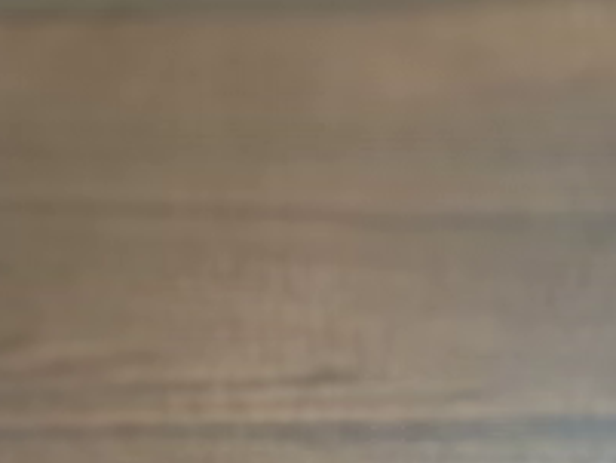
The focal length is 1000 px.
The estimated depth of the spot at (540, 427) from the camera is 41.6cm.
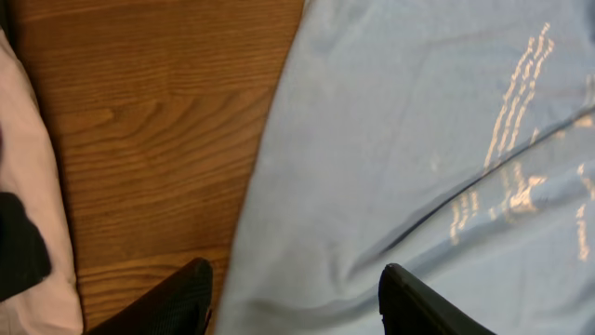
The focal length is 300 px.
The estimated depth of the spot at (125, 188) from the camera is 23.6cm.
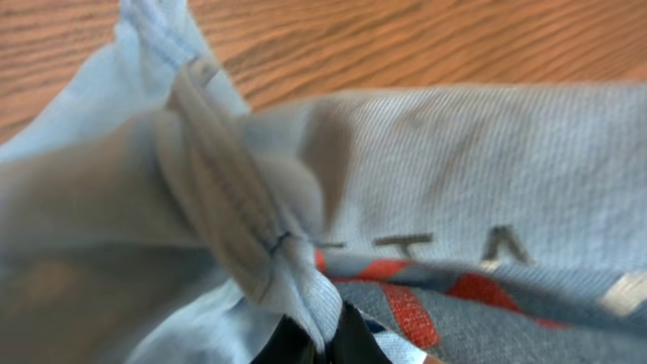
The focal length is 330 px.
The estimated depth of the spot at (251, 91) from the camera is 16.8cm.
